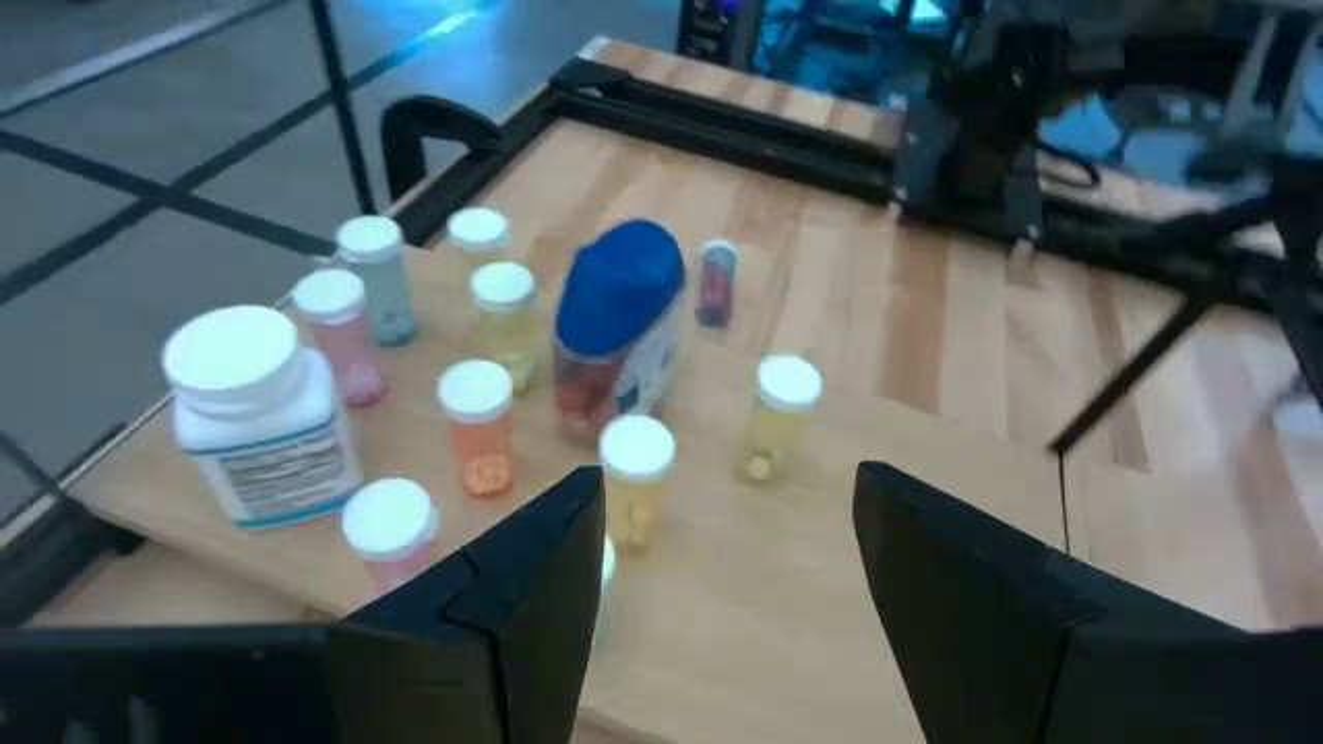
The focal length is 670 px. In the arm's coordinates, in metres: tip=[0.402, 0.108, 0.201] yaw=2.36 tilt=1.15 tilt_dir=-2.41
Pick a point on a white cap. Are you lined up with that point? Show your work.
White cap: at (387, 517)
Spot straight below the gripper: below the image
Gap right in the image: about -0.086 m
Gap up in the image: about 0.053 m
Image right, in the arm's axes = (cos(yaw), sin(yaw)) = (cos(2.36), sin(2.36)) = (-0.710, 0.704)
Image up, in the arm's axes = (-sin(yaw), cos(yaw)) = (-0.704, -0.710)
Move = gap right * image right + gap up * image up = -0.086 * (-0.710, 0.704) + 0.053 * (-0.704, -0.710) = (0.024, -0.098) m
New position = tip + move = (0.402, 0.108) + (0.024, -0.098) = (0.426, 0.010) m
Distance to move = sqrt(0.024^2 + (-0.098)^2) = 0.101 m
Lined up (within 0.02 m)? 0.101 >= 0.02, so no
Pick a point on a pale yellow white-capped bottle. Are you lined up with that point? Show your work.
Pale yellow white-capped bottle: at (788, 375)
Spot straight below the gripper: below the image
Gap right in the image: about 0.050 m
Gap up in the image: about 0.130 m
Image right, in the arm's axes = (cos(yaw), sin(yaw)) = (cos(2.36), sin(2.36)) = (-0.710, 0.704)
Image up, in the arm's axes = (-sin(yaw), cos(yaw)) = (-0.704, -0.710)
Move = gap right * image right + gap up * image up = 0.050 * (-0.710, 0.704) + 0.130 * (-0.704, -0.710) = (-0.127, -0.057) m
New position = tip + move = (0.402, 0.108) + (-0.127, -0.057) = (0.275, 0.051) m
Distance to move = sqrt((-0.127)^2 + (-0.057)^2) = 0.139 m
Lined up (within 0.02 m)? 0.139 >= 0.02, so no
